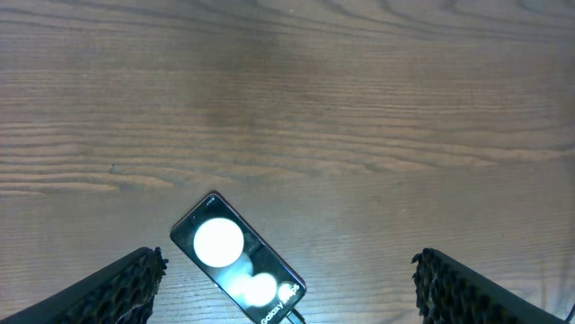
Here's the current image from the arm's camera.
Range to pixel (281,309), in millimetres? About 340 mm.
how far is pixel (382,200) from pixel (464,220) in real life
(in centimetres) About 12.7 cm.
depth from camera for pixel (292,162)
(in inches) About 14.5 in.
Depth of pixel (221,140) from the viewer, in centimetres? About 35.6 cm.
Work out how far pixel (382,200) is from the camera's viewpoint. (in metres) About 0.384 m.
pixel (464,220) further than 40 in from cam No.
